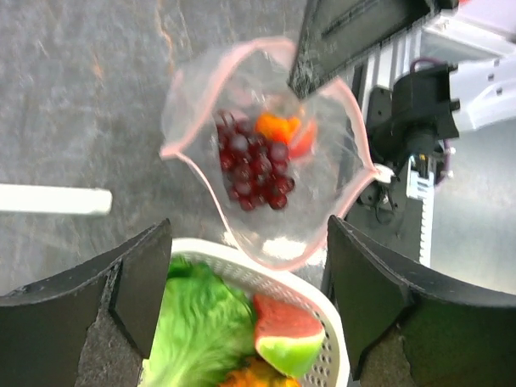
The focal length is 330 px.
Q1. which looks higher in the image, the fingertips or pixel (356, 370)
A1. the fingertips

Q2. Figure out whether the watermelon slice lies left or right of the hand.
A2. right

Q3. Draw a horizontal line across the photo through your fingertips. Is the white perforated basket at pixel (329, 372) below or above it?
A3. below

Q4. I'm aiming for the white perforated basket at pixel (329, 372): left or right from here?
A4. right

